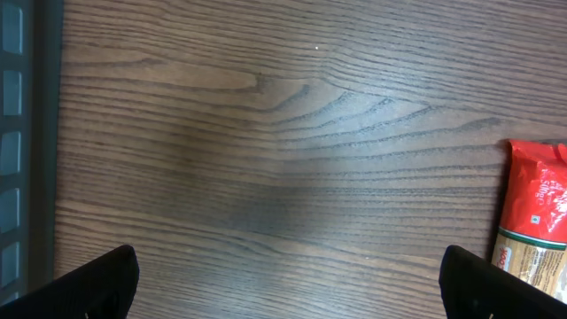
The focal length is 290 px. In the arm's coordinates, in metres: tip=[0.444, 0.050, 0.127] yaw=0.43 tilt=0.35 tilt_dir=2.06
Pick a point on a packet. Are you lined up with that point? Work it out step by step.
Packet: pixel (528, 255)
Spot straight below the gripper: (287, 185)
Error right in the picture: about 0.172 m
Error up in the picture: about -0.044 m
Picture right, in the arm's axes = (cos(yaw), sin(yaw)) = (cos(0.43), sin(0.43)) = (0.909, 0.417)
Picture up, in the arm's axes = (-sin(yaw), cos(yaw)) = (-0.417, 0.909)
Move = error right * picture right + error up * picture up = 0.172 * (0.909, 0.417) + (-0.044) * (-0.417, 0.909) = (0.175, 0.032) m
Goal = tip + move = (0.444, 0.050) + (0.175, 0.032) = (0.619, 0.082) m
Length of the move = sqrt(0.175^2 + 0.032^2) = 0.178 m
Lined up (within 0.02 m)? 0.178 >= 0.02, so no
